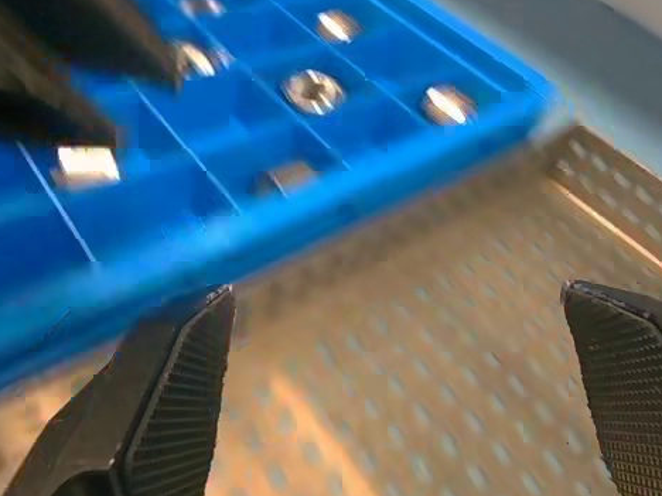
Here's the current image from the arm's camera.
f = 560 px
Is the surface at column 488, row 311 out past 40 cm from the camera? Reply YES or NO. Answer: NO
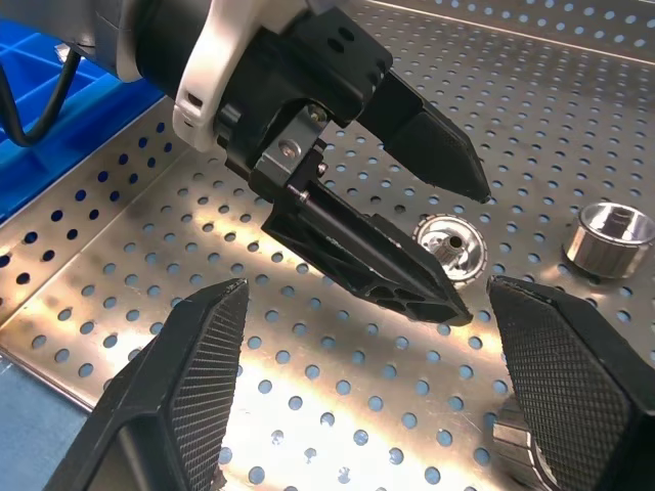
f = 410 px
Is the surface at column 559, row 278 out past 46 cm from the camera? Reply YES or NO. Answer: NO
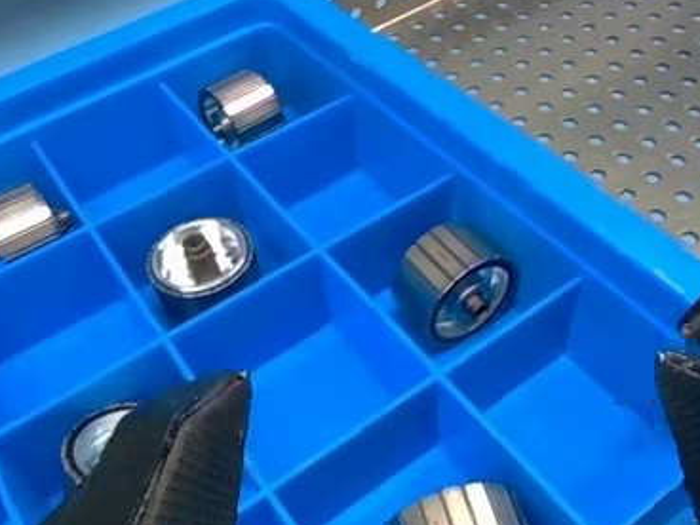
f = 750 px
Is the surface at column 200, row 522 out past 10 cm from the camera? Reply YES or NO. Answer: NO
